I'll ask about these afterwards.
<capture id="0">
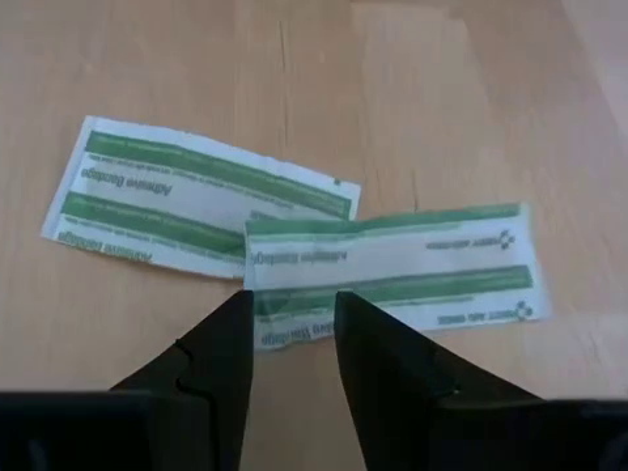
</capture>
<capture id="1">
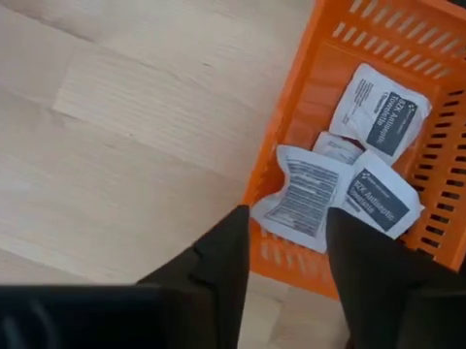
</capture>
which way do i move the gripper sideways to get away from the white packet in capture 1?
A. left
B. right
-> A
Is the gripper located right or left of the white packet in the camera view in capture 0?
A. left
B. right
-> B
